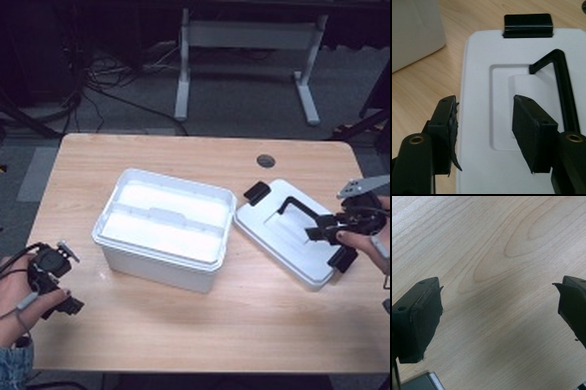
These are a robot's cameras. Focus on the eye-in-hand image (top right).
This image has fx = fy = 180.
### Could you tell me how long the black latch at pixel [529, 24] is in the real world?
That's around 6.3 centimeters.

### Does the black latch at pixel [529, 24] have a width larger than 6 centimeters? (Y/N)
N

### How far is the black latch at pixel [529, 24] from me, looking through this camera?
Close to 23.3 centimeters.

